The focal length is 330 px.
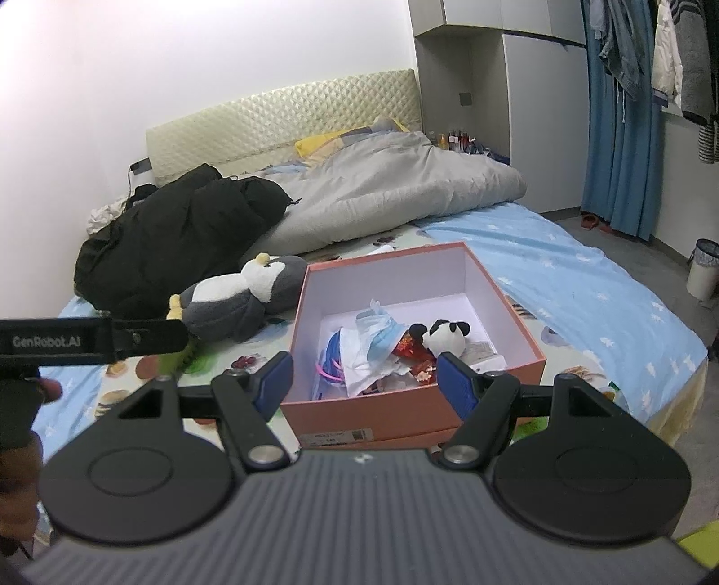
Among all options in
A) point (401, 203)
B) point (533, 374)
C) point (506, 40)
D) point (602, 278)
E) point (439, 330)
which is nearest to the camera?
point (533, 374)

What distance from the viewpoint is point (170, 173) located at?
6.121 ft

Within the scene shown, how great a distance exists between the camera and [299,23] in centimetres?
165.5

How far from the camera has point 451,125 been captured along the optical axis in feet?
6.778

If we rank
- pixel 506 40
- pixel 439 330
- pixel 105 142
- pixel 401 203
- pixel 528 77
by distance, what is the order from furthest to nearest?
1. pixel 105 142
2. pixel 528 77
3. pixel 506 40
4. pixel 401 203
5. pixel 439 330

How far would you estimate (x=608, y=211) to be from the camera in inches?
72.86

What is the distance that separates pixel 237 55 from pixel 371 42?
87.4 cm

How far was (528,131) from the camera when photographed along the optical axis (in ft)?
5.676

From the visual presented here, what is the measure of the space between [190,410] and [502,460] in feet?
0.260

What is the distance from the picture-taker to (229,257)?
2.539 ft

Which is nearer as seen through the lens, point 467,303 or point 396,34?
point 467,303

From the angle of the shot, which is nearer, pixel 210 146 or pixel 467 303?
pixel 467 303

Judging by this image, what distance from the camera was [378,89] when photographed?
186.5cm

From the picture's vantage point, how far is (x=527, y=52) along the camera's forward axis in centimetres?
146.3

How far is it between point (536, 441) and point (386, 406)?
30.4cm

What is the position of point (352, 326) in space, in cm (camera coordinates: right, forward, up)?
(-2.4, 63.7, -8.9)

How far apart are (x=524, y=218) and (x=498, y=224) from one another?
0.368 feet

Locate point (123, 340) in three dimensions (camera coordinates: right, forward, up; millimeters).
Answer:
(-113, 124, -28)

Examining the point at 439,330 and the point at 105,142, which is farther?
the point at 105,142

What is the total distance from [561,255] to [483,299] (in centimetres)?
33.0

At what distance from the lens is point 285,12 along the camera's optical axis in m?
1.599

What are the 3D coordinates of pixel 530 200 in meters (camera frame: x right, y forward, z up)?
(1.103, 1.981, 0.532)

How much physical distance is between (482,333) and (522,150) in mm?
1712
